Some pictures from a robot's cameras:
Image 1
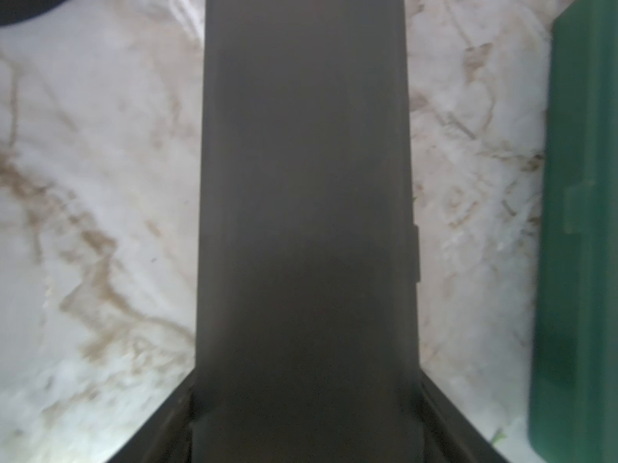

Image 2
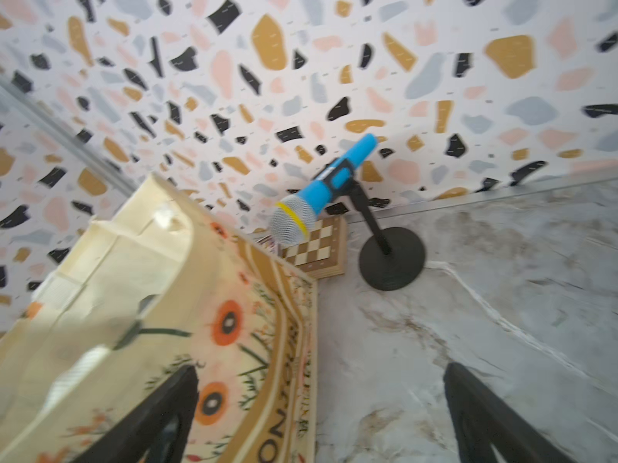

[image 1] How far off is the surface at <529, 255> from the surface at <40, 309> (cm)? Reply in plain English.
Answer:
My estimate is 20.5 centimetres.
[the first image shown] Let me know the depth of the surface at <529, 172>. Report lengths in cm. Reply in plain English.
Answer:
It's about 12.2 centimetres away.
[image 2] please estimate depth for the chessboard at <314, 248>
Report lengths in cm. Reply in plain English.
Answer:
About 51.3 centimetres from the camera.
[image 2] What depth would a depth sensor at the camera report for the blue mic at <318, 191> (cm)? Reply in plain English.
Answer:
Depth: 30.2 centimetres.
